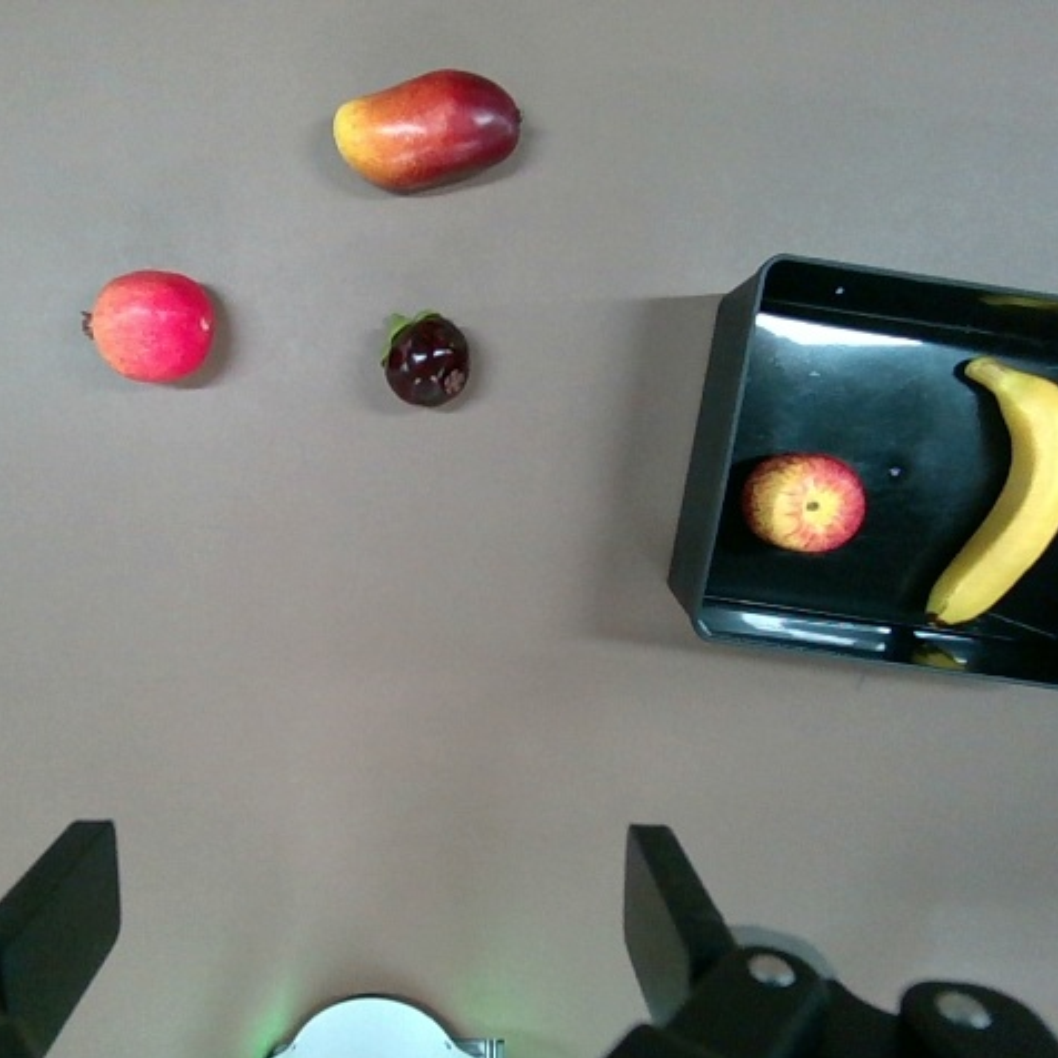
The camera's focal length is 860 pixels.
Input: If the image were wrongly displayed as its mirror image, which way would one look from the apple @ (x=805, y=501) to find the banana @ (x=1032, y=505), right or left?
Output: Left.
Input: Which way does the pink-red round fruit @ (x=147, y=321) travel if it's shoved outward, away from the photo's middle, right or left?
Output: Left.
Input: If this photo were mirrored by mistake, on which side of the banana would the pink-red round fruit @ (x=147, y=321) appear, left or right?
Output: Right.
